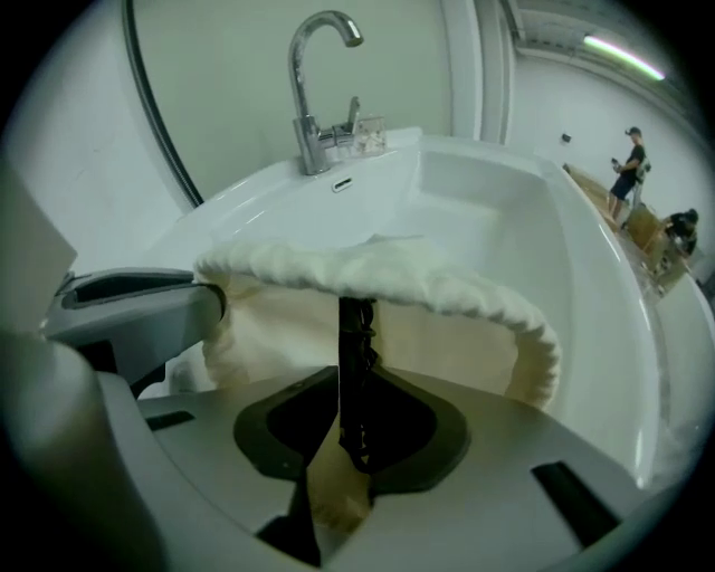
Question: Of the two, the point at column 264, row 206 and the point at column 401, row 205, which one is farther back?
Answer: point at column 401, row 205

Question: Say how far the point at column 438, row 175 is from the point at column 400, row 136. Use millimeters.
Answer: 204

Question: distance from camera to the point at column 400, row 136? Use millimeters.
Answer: 429

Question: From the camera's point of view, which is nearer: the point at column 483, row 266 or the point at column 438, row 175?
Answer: point at column 483, row 266

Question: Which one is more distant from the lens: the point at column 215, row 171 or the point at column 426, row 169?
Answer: point at column 426, row 169

